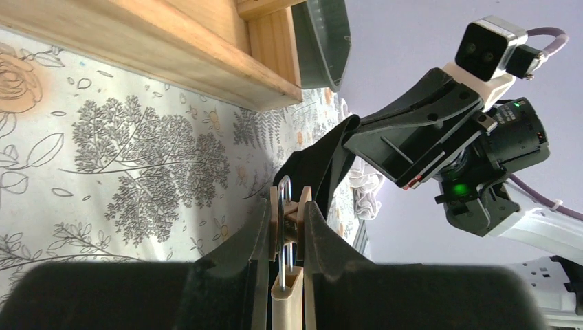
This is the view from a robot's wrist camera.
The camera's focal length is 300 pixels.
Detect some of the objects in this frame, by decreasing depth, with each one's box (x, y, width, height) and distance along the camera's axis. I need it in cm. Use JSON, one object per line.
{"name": "dark green container", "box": [292, 0, 59, 92], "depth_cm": 65.2}
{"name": "wooden box", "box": [0, 0, 302, 111], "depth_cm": 20.0}
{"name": "white cloth", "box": [0, 27, 359, 282], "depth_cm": 15.3}

